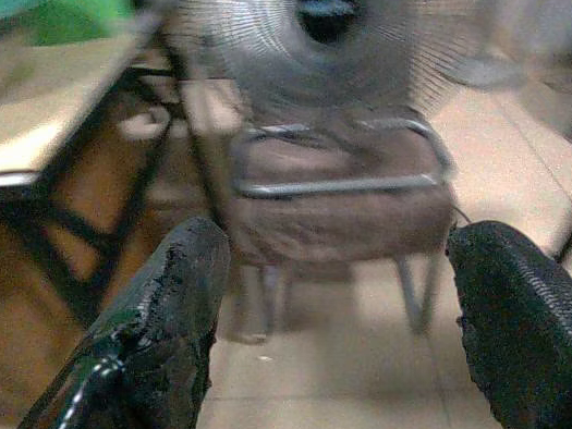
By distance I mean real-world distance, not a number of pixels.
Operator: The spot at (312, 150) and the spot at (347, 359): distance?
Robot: About 0.435 meters
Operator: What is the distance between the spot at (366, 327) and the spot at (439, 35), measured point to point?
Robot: About 0.620 meters
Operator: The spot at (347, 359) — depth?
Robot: About 0.915 meters
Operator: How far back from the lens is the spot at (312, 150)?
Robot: About 0.821 meters
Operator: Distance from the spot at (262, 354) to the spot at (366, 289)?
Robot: About 0.287 meters
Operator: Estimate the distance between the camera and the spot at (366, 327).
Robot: About 0.967 meters
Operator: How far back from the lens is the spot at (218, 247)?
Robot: About 0.096 meters
